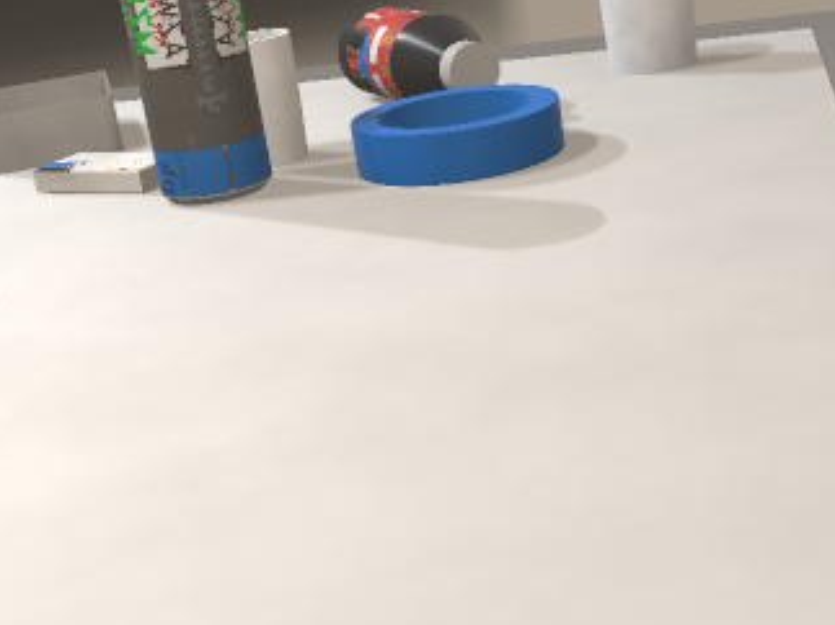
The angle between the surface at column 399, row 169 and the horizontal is 90°.
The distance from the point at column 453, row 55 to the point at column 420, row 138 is 12.4 centimeters.
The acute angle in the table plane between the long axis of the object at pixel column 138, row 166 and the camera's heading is 56°.
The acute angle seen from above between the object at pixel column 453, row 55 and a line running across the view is 65°.
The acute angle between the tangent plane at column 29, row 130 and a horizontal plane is 90°.
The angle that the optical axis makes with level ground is 19°.
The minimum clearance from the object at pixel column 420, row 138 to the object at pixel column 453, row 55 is 2.2 centimeters.
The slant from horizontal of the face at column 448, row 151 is 90°.
